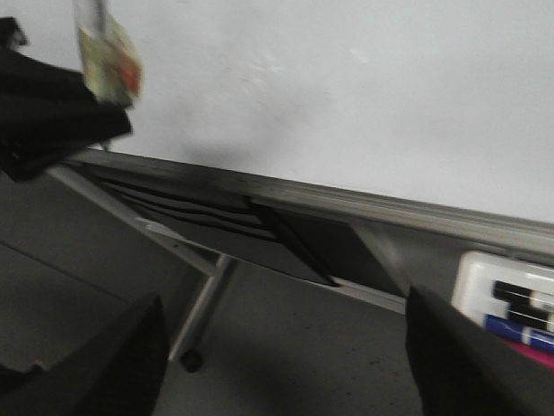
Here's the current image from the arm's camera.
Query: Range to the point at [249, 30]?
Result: Approximately 328 millimetres
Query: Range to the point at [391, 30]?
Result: Approximately 260 millimetres
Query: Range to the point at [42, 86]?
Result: Approximately 247 millimetres
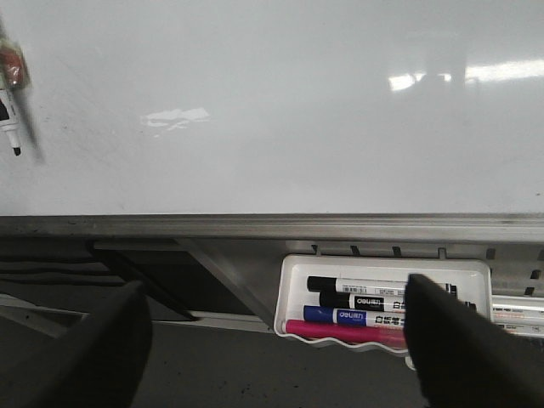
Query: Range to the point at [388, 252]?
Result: Approximately 415 millimetres
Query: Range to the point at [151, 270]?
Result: Approximately 605 millimetres
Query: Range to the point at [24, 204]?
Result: Approximately 405 millimetres
